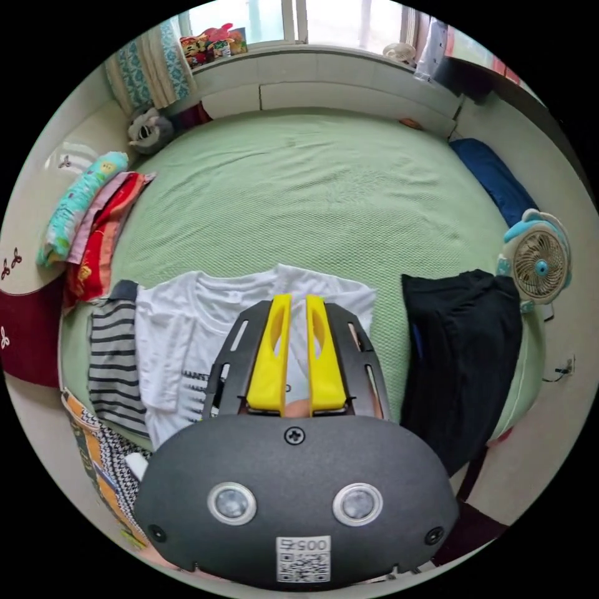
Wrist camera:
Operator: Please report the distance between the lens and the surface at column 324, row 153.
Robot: 45.8cm.
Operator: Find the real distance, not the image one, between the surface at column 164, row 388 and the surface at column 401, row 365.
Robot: 46.6cm.
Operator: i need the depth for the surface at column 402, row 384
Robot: 26.5cm.
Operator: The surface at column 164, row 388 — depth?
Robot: 26.7cm.
